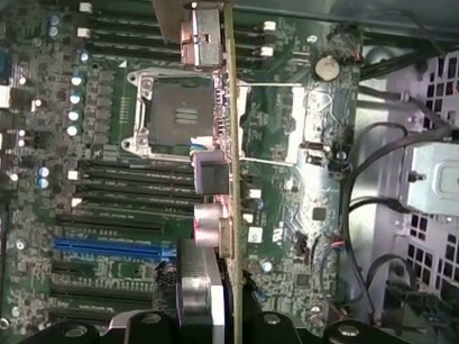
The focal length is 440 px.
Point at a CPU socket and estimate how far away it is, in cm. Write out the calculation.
Pixel: (174, 99)
Edges: (165, 160), (173, 71)
Apparent size = sqrt((173 - 165)^2 + (160 - 71)^2) = 89 px
True size ≈ 7.4 cm
Distance from the camera = focal length * true size / apparent size = 440 * 7.4 / 89 = 36.6 cm
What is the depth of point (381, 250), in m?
0.393
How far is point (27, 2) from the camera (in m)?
0.363
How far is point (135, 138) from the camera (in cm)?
36.7
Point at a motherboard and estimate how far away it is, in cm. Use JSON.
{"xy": [93, 172], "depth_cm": 36.7}
